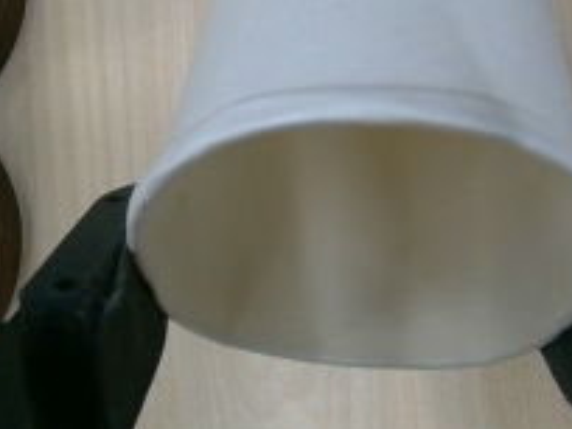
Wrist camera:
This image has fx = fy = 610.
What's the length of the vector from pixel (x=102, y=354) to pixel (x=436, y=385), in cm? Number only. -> 13
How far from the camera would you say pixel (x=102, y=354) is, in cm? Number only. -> 7
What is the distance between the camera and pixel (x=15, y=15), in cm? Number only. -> 23
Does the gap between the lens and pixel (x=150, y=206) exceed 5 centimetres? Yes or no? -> yes
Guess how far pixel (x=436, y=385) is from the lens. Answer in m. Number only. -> 0.18
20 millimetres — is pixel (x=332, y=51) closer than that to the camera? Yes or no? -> no
